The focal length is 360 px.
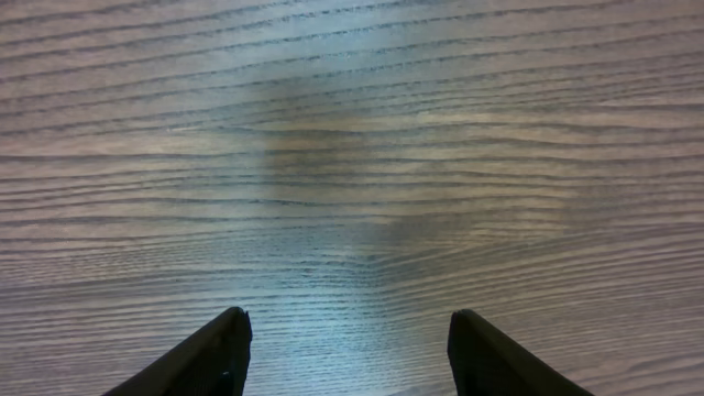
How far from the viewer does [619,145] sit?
188mm

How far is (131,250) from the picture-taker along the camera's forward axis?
0.18 m

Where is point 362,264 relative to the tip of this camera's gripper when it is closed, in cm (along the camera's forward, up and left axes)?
(9.9, -0.2, -0.8)

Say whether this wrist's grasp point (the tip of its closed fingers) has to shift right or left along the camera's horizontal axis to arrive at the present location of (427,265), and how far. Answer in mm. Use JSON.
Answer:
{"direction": "right", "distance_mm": 44}

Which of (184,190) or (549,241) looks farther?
(549,241)

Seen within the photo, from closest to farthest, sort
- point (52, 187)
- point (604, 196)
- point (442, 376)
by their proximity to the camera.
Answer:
point (52, 187), point (604, 196), point (442, 376)

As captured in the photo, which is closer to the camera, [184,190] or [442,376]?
[184,190]

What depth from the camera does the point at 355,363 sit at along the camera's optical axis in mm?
210

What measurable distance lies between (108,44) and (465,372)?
18.7 cm

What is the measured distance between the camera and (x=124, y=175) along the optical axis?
17.1 cm

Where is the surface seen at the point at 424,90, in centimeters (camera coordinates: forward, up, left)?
(17.3, 5.1, -3.6)

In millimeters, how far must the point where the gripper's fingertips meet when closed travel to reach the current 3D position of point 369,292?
106

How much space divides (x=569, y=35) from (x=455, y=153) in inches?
3.05

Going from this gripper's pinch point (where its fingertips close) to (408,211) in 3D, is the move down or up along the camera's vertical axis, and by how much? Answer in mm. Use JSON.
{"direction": "up", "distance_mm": 27}

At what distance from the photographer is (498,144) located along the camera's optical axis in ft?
0.60

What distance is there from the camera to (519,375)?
6.0 cm

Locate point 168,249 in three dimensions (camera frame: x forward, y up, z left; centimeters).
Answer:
(18.2, -2.7, 9.2)

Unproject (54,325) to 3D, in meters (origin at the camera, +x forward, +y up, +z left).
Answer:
(0.187, -0.068, 0.156)

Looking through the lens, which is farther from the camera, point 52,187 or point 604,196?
point 604,196

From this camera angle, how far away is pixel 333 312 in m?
0.20

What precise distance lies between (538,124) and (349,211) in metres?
0.11

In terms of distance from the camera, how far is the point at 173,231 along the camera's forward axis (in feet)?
0.59

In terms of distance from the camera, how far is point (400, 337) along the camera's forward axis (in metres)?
0.21

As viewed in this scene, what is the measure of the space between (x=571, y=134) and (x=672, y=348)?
164 millimetres

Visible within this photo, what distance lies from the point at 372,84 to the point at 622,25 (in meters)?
0.13

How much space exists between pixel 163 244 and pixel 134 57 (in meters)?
0.09

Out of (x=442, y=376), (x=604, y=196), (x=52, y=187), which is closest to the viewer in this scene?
(x=52, y=187)
